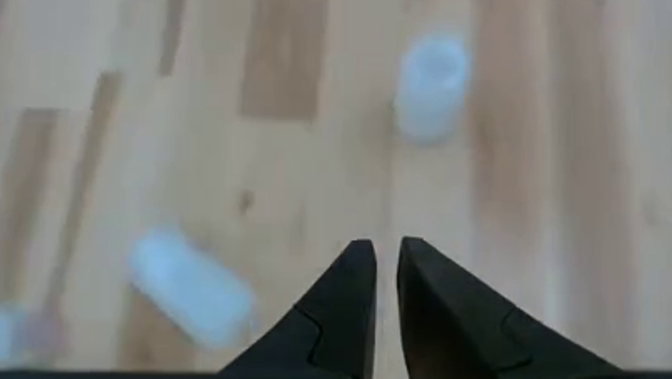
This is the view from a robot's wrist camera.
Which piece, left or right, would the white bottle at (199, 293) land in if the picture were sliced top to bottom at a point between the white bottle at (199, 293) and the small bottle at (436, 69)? Left.
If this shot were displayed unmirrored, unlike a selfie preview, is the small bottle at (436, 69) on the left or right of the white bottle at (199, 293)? Right.
